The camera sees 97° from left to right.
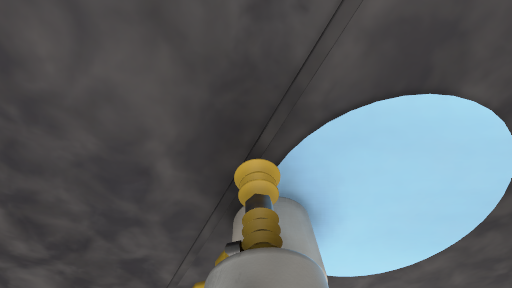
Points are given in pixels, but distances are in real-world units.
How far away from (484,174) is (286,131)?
174 mm

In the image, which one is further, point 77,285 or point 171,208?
point 77,285

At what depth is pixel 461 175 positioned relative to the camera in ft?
0.62

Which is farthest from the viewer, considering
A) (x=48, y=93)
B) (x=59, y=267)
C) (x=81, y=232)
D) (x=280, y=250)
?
(x=59, y=267)

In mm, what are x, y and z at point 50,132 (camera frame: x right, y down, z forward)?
(-141, -8, 158)

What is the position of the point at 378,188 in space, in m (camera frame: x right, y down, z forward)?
(0.104, 0.038, 0.194)

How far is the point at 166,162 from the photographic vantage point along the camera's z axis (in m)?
0.17

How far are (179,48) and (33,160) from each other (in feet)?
0.47

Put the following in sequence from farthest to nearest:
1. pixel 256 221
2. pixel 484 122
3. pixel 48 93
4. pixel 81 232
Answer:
1. pixel 81 232
2. pixel 484 122
3. pixel 48 93
4. pixel 256 221

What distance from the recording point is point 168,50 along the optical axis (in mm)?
133

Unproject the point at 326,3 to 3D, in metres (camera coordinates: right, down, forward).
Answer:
(0.038, -0.076, 0.124)

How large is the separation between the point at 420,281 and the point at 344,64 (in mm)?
302

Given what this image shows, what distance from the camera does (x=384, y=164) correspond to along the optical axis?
18.1 centimetres

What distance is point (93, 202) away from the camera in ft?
0.63

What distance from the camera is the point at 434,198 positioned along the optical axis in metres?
0.20

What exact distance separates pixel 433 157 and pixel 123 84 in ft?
0.75

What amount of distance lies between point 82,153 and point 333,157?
18.6 cm

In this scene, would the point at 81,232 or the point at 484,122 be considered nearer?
the point at 484,122

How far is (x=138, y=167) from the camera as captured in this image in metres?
0.18

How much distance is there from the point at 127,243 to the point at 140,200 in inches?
2.48

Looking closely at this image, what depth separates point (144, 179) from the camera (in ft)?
0.60

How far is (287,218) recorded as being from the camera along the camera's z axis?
174 mm
